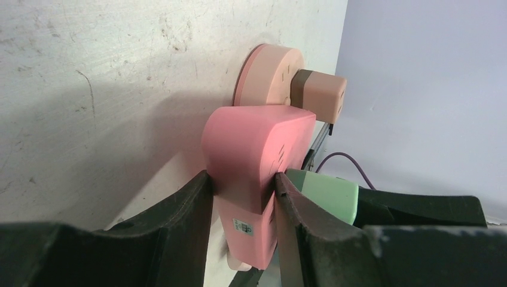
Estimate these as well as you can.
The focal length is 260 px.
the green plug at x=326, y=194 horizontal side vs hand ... Right.
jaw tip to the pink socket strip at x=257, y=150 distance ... 42 mm.
